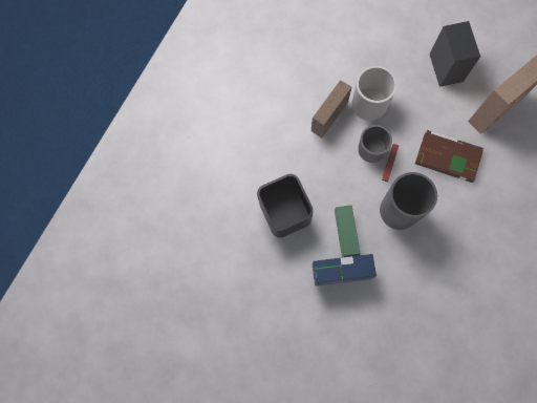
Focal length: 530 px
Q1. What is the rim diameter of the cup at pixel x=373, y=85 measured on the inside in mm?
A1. Around 58 millimeters.

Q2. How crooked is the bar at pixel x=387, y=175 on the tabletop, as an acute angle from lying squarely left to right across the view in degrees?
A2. Around 71 degrees.

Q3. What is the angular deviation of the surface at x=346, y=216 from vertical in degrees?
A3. Around 90 degrees.

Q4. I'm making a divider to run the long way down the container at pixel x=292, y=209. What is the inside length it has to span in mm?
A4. Around 72 millimeters.

